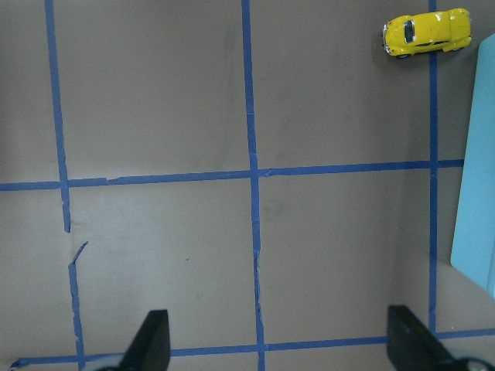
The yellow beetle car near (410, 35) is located 40 cm from the end effector's fingertips.
